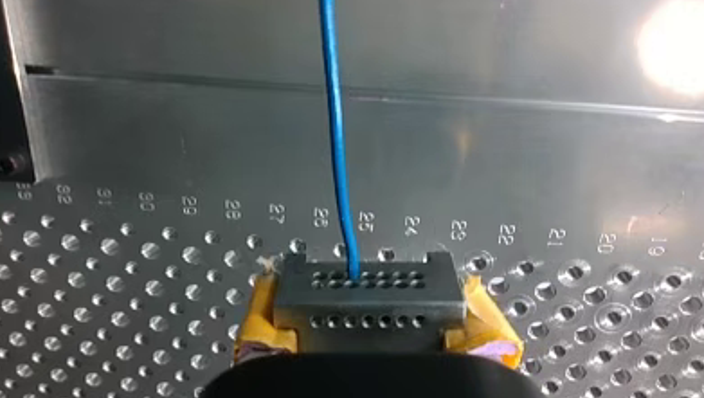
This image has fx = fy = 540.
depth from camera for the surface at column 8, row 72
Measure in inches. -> 9.2 inches
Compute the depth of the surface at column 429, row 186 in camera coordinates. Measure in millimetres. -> 226 millimetres
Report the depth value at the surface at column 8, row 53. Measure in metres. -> 0.229 metres
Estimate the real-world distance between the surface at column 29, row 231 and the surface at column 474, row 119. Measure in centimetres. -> 21.4 centimetres
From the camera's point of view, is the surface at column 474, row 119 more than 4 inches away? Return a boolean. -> true
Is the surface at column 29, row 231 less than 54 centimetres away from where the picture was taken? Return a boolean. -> true
